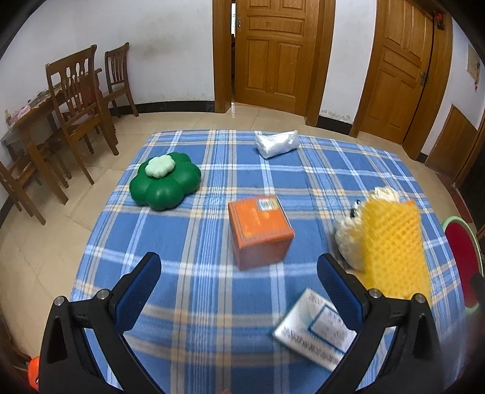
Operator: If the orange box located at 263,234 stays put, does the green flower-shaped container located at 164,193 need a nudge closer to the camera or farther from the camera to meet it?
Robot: Closer
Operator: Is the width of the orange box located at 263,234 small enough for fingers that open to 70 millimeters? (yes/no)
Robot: Yes
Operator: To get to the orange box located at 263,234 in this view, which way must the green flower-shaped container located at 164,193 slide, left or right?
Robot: Right
